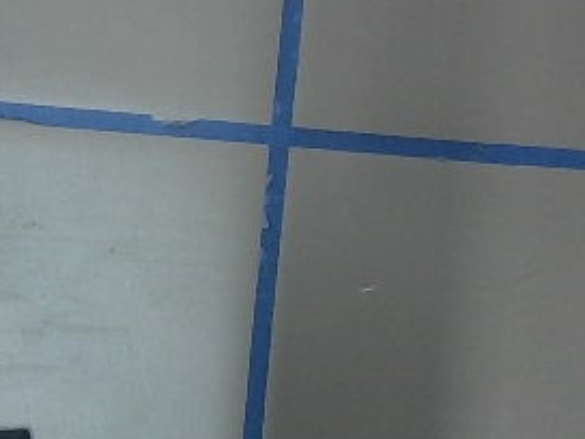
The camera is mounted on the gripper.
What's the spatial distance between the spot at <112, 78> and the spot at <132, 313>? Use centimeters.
11.6 cm or so.
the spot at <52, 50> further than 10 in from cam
Yes.
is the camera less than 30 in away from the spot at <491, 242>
Yes.
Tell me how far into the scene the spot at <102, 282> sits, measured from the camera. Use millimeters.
Around 498 mm.
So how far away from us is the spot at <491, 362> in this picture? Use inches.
Depth: 20.3 in.
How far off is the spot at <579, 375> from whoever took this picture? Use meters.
Looks like 0.519 m.
